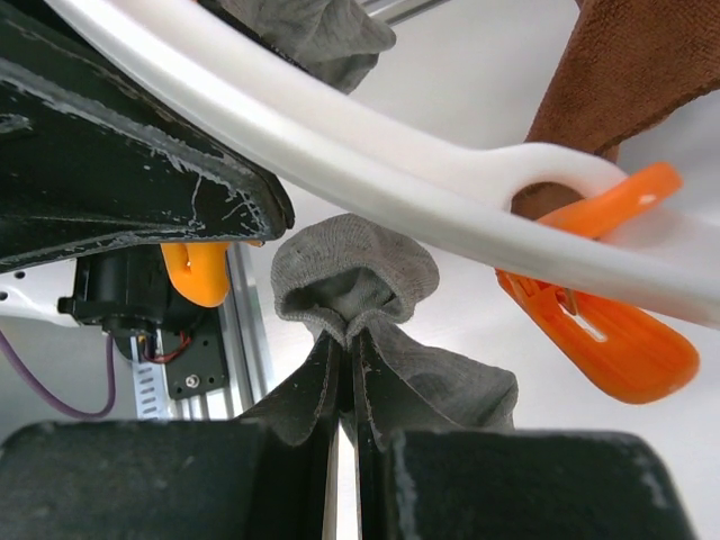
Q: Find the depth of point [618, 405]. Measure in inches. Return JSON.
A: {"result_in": 14}
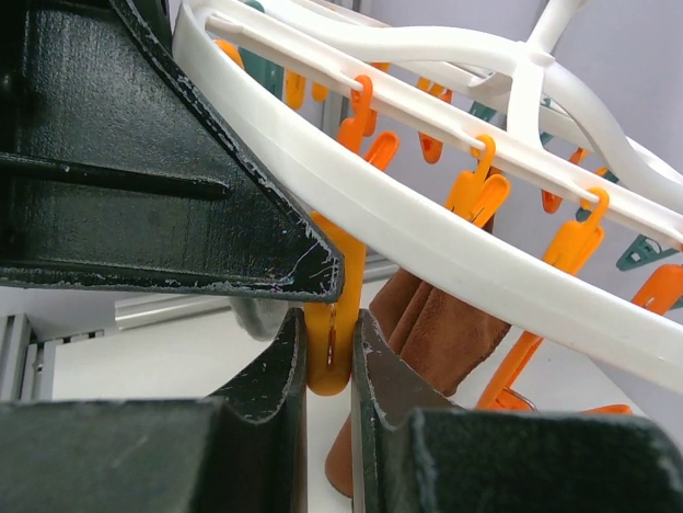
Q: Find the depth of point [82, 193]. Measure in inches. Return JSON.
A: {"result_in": 3}
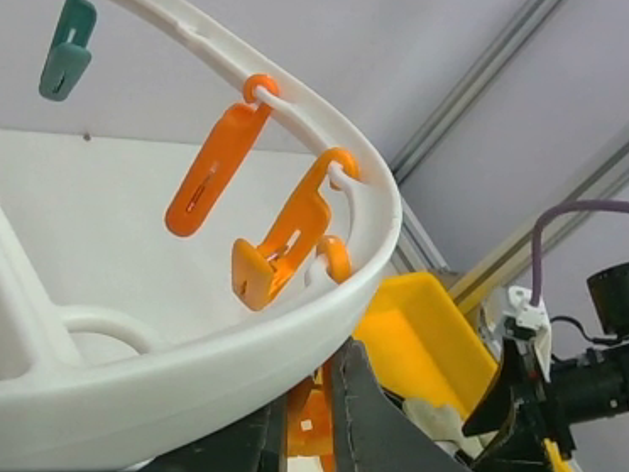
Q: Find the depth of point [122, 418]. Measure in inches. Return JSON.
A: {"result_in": 4}
